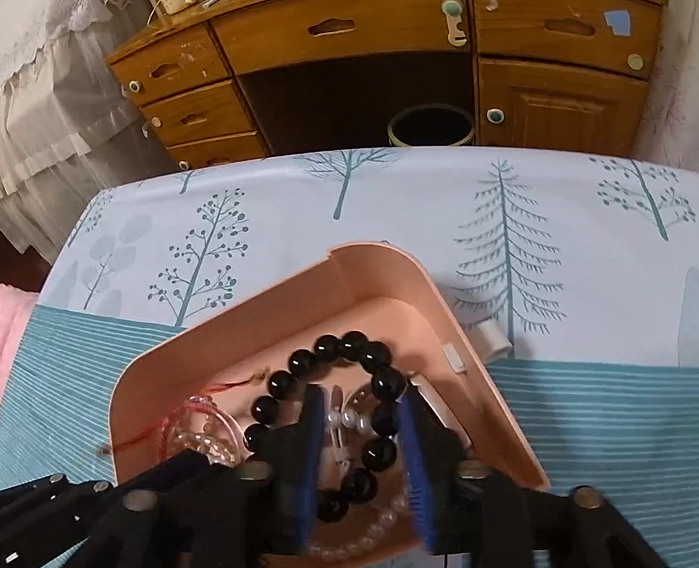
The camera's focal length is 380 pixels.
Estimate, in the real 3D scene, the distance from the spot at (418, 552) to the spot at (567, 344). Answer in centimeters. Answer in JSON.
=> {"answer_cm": 12.6}
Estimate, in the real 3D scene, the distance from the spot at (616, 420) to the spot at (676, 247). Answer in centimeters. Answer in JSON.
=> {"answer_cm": 12.8}
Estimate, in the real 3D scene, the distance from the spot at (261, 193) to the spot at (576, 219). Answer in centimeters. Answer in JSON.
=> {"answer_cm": 22.9}
